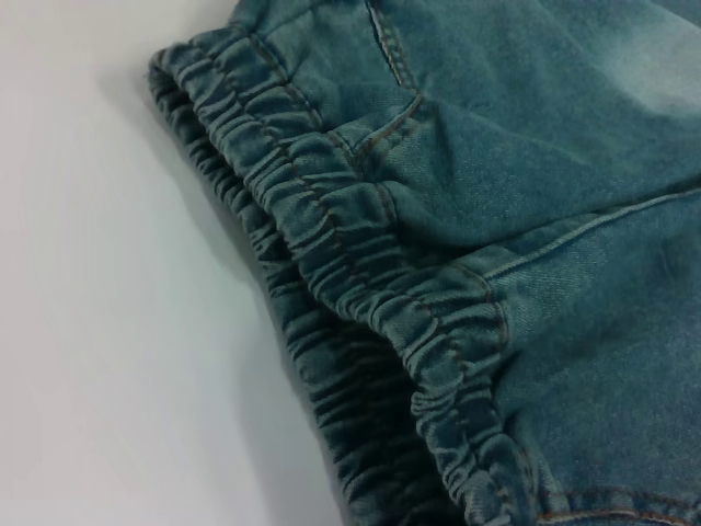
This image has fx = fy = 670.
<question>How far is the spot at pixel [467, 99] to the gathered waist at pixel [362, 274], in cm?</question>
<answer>10.3 centimeters.</answer>
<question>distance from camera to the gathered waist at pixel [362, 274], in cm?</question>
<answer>21.4 centimeters.</answer>
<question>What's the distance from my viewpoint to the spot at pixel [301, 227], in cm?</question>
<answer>21.5 centimeters.</answer>
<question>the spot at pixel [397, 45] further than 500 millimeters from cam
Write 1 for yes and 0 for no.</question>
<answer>0</answer>
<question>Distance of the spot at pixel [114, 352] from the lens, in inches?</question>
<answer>7.6 inches.</answer>
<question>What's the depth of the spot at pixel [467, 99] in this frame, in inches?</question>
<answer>10.8 inches.</answer>
